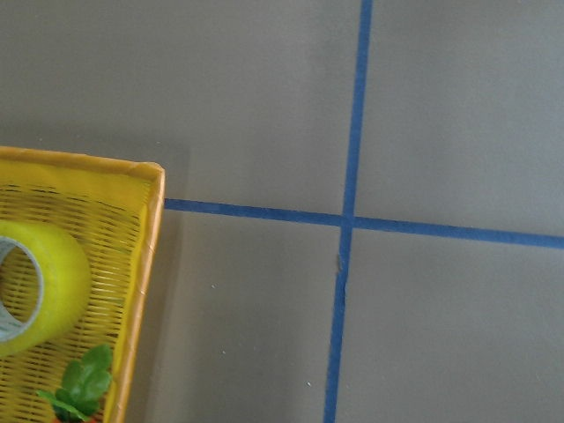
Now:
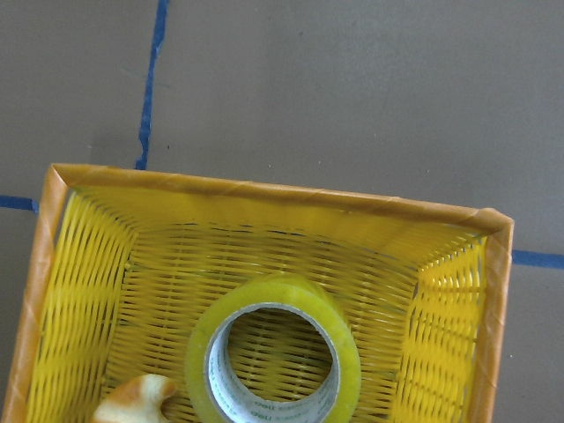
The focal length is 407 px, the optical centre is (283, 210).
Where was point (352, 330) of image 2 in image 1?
[91, 266]
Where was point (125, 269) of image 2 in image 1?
out of view
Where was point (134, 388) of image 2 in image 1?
out of view
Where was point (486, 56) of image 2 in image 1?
[208, 54]
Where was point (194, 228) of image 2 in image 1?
out of view
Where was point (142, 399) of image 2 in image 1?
out of view
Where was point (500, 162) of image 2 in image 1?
[214, 136]
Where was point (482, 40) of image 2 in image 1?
[206, 42]
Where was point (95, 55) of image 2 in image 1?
out of view
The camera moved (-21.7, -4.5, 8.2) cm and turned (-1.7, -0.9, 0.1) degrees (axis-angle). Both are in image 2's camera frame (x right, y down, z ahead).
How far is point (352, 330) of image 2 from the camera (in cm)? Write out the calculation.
In image 1: (91, 266)
Lens distortion: small
With the camera's turn undone = (91, 266) rotated by (1.7, 0.9, -0.1) degrees = (100, 254)
Parallax in x = 100 - 352 = -252 px
Pixels from centre = 100 - 283 = -183 px
Depth = (focal length * move right - pixels from centre * move ahead) / parallax = (407 * (-21.7) - (-183) * 8.2) / (-252) = (-8831.9 - (-1500.6)) / (-252) = -7331.3 / (-252) = 29.1 cm
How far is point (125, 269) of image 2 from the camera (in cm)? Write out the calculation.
In image 1: out of view, so can't triangulate
Depth by eye ≈ 31.5 cm
